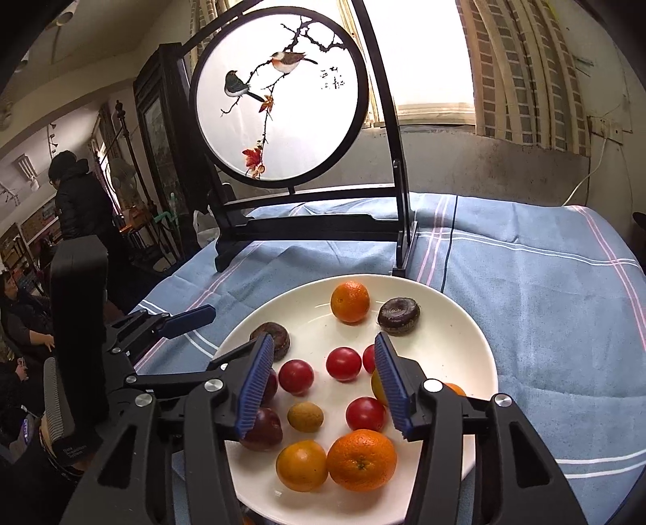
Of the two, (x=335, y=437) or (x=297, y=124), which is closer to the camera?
(x=335, y=437)

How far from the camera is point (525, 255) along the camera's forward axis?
0.279 metres

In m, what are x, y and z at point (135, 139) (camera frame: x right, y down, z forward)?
(-1.570, -1.121, 1.374)

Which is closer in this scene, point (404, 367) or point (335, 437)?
point (404, 367)

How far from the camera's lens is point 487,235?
0.341m

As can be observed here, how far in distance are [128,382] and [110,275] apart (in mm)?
1165

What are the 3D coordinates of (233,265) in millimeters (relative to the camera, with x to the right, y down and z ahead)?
(-174, -19, 457)

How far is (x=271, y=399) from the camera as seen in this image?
203mm

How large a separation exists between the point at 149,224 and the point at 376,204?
2.681 meters

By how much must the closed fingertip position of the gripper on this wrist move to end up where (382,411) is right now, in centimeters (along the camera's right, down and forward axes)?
(4.0, 6.1, 2.7)

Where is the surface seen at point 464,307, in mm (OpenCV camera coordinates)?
(157, 37, 246)

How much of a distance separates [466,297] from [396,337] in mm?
105

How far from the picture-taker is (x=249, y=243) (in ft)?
1.713

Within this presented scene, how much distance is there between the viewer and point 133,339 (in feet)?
0.449

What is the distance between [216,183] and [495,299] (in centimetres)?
49.2

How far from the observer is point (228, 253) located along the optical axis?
474mm

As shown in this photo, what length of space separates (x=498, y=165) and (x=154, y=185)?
219.4cm

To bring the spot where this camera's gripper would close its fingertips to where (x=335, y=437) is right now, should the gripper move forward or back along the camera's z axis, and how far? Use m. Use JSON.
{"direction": "forward", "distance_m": 0.038}

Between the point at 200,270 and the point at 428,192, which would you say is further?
the point at 428,192

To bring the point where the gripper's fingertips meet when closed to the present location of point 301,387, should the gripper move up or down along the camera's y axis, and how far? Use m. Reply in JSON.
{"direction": "down", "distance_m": 0.057}

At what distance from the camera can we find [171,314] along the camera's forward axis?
1.190ft

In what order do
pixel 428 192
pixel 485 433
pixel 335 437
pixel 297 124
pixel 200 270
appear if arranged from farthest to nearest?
pixel 428 192 > pixel 200 270 > pixel 297 124 > pixel 335 437 > pixel 485 433

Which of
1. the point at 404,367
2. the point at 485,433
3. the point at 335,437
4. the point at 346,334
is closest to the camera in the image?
the point at 485,433

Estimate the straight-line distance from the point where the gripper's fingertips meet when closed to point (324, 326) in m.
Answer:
0.142

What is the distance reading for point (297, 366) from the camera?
0.197m

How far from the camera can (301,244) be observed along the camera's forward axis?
442mm

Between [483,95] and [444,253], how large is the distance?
2.070 ft
